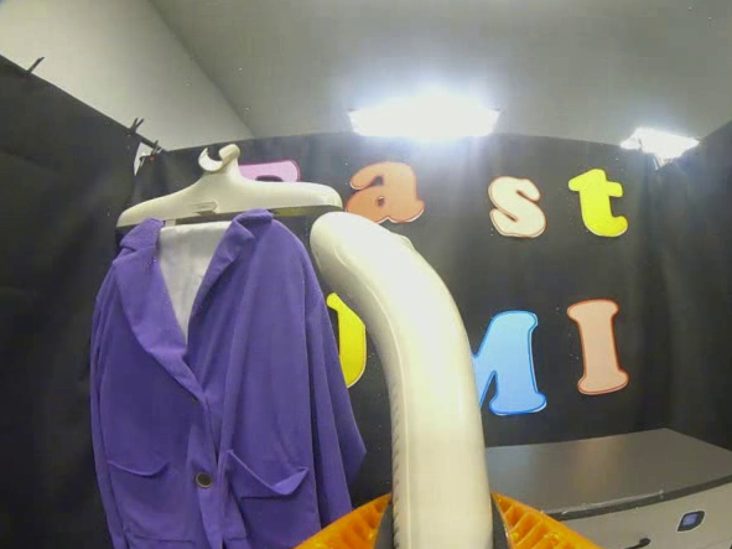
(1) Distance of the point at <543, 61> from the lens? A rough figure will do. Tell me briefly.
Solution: It's about 252 centimetres away.
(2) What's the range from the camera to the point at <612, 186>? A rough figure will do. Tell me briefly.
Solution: The camera is 116 centimetres from the point at <612, 186>.
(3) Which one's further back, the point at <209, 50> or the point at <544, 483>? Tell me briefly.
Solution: Probably the point at <209, 50>.
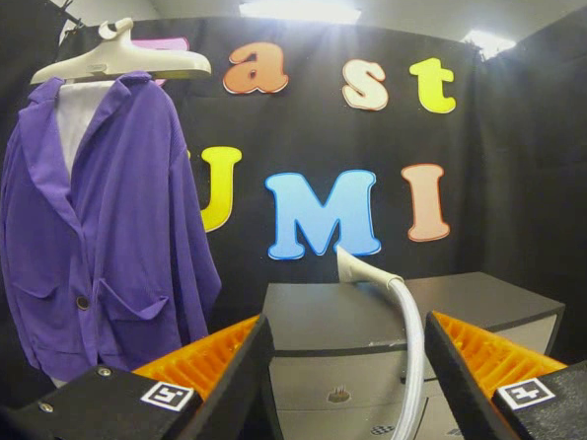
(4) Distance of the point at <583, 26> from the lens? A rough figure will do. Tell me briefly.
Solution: It's about 46 centimetres away.
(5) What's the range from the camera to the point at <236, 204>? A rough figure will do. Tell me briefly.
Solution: The camera is 97 centimetres from the point at <236, 204>.
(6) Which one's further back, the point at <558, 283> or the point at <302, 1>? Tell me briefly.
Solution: Probably the point at <302, 1>.
